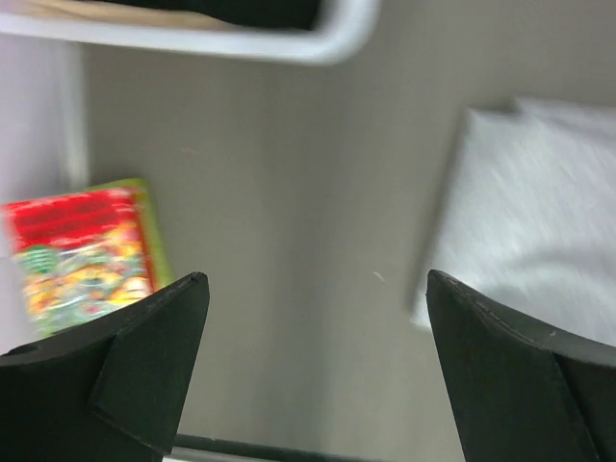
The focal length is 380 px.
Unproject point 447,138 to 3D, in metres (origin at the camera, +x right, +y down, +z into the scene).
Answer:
(0.122, -0.085, 0.341)

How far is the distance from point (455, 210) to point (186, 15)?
0.274 meters

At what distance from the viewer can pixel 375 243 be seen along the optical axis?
37.2 cm

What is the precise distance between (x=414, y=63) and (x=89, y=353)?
1.104 feet

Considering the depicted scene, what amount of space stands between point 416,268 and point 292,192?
0.471ft

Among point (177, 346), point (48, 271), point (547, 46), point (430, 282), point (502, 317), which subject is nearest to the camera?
point (502, 317)

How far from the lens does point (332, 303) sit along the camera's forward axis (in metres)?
0.393

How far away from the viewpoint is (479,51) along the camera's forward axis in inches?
12.64

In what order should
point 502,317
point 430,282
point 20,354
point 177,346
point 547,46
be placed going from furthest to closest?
point 547,46, point 430,282, point 177,346, point 502,317, point 20,354

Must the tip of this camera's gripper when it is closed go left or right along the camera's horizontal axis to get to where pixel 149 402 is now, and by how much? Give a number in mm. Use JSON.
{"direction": "left", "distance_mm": 44}

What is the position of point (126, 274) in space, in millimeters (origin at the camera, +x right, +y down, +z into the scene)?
(-182, 42, 364)

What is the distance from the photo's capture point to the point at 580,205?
1.100 ft

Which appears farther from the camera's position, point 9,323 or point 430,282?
point 9,323

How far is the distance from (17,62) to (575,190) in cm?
55.6

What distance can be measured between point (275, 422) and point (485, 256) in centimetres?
29.9

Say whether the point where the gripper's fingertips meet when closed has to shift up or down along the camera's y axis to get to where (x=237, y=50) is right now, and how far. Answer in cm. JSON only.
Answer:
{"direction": "up", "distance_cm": 14.0}

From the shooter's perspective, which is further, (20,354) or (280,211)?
(280,211)

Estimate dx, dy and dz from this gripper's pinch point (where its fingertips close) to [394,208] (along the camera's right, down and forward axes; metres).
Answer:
(0.077, -0.042, 0.213)

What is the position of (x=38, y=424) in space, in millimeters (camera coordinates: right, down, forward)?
(-46, 32, 62)

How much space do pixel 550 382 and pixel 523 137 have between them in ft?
1.044

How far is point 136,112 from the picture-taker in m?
0.370

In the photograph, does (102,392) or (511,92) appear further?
(511,92)

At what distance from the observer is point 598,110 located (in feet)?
1.051

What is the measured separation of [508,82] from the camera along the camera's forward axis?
12.75 inches

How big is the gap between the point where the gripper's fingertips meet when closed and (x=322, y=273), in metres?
0.239

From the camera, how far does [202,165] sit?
1.229 ft

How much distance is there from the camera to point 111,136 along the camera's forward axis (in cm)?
37.9
